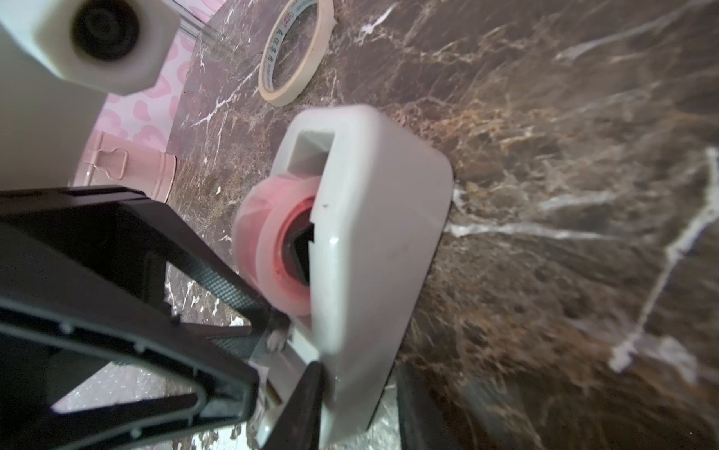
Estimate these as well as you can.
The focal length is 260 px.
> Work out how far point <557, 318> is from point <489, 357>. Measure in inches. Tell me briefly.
That's roughly 0.9 in.
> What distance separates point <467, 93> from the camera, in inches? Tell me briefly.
Looks like 4.3 in.
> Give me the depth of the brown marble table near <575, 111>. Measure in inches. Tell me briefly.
Its depth is about 3.3 in.
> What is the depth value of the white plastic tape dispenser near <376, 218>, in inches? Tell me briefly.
It's roughly 3.2 in from the lens.
